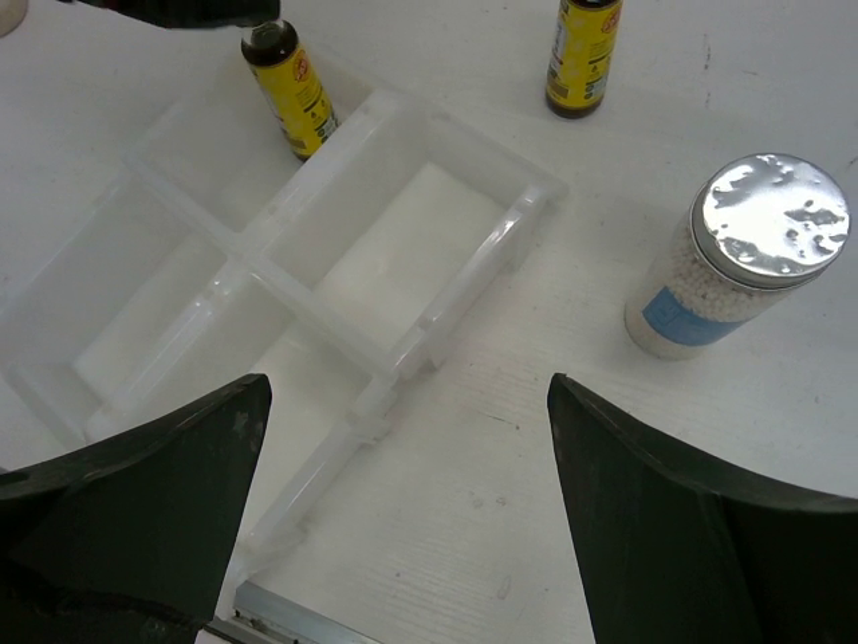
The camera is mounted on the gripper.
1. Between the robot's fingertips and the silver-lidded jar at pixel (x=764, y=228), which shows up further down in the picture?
the robot's fingertips
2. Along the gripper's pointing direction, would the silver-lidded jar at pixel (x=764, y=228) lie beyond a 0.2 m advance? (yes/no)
no
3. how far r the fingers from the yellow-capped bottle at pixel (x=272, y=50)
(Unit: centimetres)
26.6 cm
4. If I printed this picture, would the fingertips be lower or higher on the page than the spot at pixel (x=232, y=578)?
higher
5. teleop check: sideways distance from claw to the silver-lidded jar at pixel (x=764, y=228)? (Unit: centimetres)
right: 14.2 cm
